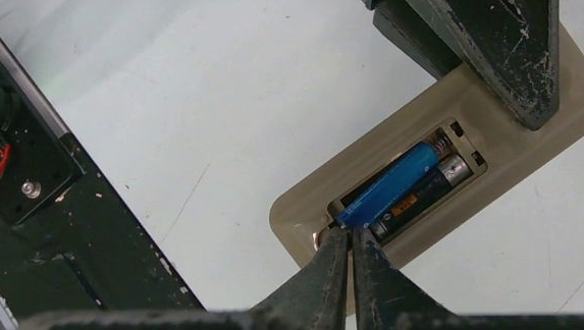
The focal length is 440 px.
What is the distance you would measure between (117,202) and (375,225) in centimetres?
28.3

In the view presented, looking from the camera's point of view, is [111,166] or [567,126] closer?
[567,126]

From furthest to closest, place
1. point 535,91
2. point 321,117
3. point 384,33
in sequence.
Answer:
point 321,117 > point 384,33 > point 535,91

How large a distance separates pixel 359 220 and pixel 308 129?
212 millimetres

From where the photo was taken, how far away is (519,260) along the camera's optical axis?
0.963 ft

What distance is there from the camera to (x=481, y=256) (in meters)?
0.30

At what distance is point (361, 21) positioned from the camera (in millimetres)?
370

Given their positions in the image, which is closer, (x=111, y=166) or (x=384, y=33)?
(x=384, y=33)

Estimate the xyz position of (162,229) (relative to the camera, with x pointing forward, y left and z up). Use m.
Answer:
(0.364, 0.102, -0.052)

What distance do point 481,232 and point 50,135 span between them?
36.1 cm

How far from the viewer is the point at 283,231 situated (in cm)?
16.4

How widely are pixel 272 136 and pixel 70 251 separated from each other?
0.19 meters

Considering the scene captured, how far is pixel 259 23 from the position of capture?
1.284ft

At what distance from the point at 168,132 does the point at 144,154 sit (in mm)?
27

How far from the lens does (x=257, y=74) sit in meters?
0.38

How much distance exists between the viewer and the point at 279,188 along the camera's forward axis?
0.35 metres

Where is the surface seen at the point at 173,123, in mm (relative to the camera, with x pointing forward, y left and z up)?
(386, 97, 34)

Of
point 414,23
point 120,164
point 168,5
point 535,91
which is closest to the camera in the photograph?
point 535,91

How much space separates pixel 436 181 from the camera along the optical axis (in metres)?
0.15

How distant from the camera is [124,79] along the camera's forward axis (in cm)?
40.8

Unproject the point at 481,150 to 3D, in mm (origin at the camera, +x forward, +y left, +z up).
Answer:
(148, -67, 5)

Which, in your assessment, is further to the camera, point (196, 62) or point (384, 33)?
point (196, 62)

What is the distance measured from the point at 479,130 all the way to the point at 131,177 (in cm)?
30.7
